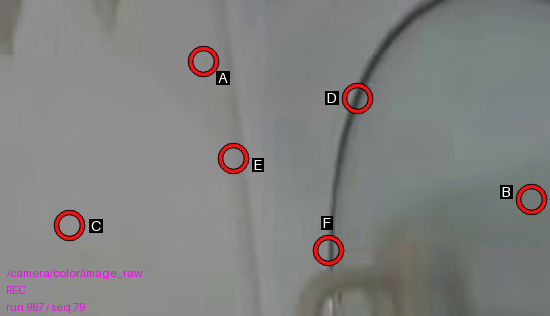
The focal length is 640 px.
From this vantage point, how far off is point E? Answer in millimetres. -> 617 mm
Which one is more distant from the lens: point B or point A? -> point A
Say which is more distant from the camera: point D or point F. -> point F
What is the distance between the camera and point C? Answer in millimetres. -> 571 mm
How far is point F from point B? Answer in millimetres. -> 204 mm
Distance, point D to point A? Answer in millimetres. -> 294 mm
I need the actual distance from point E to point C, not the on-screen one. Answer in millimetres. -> 166 mm
